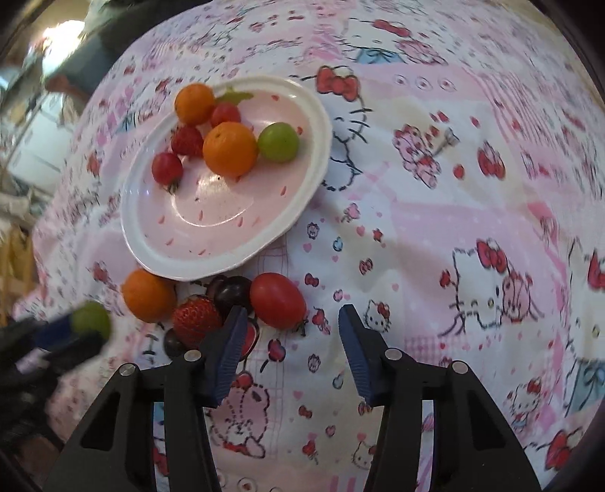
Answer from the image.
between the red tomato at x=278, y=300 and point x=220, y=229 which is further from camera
Point x=220, y=229.
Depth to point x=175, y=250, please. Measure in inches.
6.6 inches.
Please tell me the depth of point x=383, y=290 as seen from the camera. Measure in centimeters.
12.2 centimeters.
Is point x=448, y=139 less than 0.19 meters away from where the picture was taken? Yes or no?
Yes.
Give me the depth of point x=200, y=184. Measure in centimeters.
18.9 centimeters.
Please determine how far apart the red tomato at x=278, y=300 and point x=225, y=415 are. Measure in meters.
0.087 meters.
